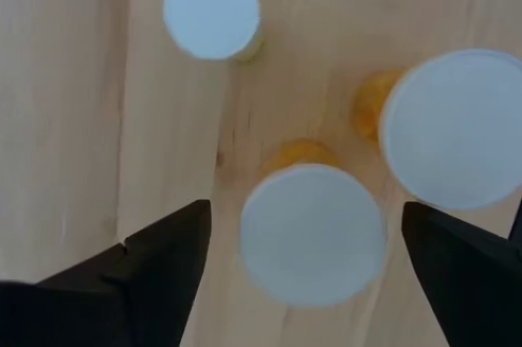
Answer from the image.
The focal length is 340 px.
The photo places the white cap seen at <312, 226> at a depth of 10.3 centimetres.
